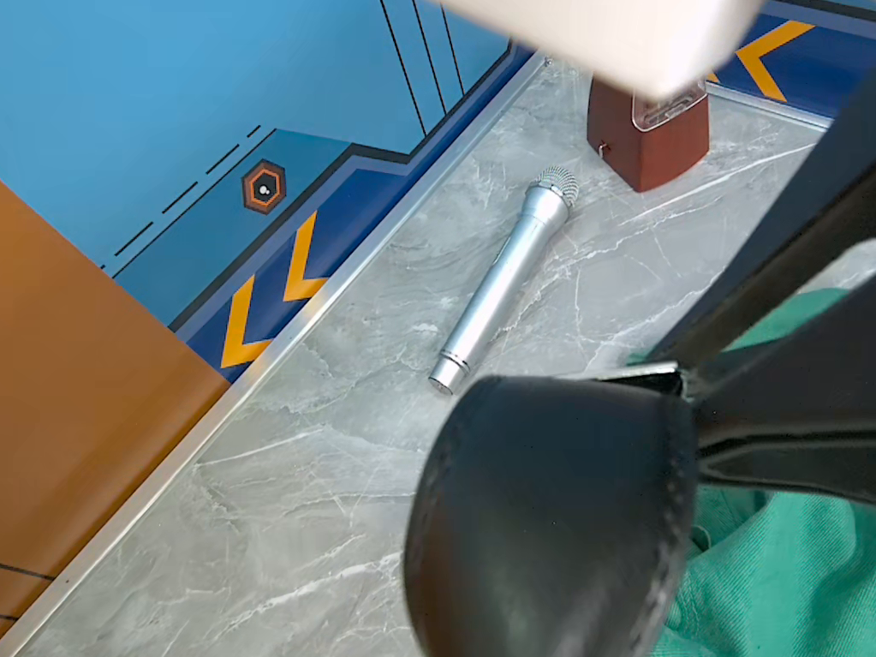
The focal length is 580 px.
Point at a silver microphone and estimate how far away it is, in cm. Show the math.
Location: (553, 189)
Edges: (445, 391), (566, 169)
Span in the image = sqrt((566 - 445)^2 + (391 - 169)^2) = 253 px
Real span ≈ 24.6 cm
Depth = focal length * real span / span in the image = 580 * 24.6 / 253 = 56.4 cm
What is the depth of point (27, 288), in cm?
38.9
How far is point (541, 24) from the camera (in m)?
0.048
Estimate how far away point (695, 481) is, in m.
0.078
